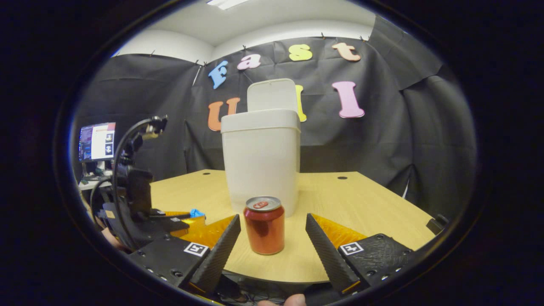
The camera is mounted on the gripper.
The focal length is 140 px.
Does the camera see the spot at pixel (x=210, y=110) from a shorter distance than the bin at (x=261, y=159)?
No

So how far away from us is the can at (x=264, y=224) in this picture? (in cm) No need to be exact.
Roughly 19 centimeters.

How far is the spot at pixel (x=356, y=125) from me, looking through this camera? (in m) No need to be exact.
Around 0.70 meters.

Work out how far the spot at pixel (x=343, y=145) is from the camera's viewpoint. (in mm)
Roughly 750 millimeters from the viewpoint.

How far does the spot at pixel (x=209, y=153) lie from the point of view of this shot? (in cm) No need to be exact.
Depth: 106 centimeters.

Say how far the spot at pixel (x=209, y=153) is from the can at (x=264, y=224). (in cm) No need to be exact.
Somewhere around 104 centimeters.

